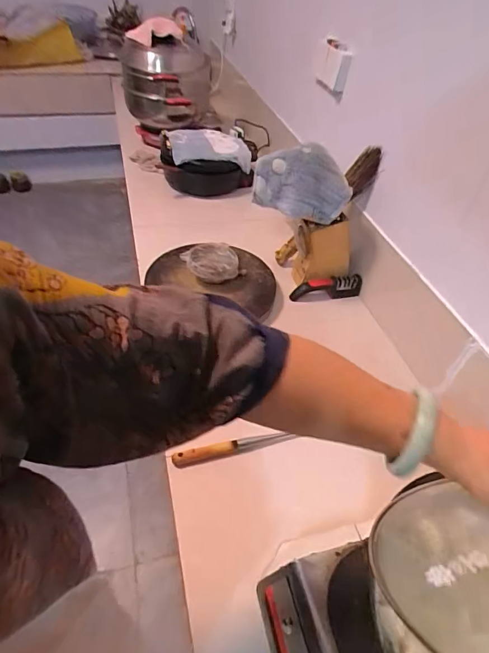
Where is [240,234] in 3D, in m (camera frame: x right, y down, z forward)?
(-0.014, -0.312, 1.380)

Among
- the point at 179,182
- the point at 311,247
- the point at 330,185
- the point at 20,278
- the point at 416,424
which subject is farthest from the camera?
the point at 179,182

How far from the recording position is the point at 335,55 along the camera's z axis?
3.823 ft

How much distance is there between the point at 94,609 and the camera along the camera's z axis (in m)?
0.266

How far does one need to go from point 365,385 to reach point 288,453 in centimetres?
50.1

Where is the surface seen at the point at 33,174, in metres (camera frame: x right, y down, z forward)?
(-1.198, -0.861, 2.292)

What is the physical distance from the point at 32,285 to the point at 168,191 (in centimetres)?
132.3

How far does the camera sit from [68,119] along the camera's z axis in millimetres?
2025

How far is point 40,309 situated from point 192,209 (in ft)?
4.182

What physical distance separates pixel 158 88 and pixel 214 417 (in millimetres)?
1406

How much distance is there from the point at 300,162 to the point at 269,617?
0.824 meters

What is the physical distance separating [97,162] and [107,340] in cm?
225.9

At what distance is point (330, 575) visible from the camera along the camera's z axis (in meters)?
0.540

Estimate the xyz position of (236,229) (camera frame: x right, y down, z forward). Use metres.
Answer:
(-0.026, -0.330, 1.384)

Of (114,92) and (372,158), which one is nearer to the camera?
(372,158)

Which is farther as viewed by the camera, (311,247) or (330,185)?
(311,247)

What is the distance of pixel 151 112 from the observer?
1447 mm

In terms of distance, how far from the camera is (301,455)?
0.779 meters

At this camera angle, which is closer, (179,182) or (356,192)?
(356,192)

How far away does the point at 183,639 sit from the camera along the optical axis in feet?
3.763

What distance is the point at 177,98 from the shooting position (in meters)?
1.381

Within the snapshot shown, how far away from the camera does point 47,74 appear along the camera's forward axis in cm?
194.3

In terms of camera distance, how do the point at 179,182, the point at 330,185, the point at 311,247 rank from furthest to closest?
the point at 179,182 → the point at 311,247 → the point at 330,185
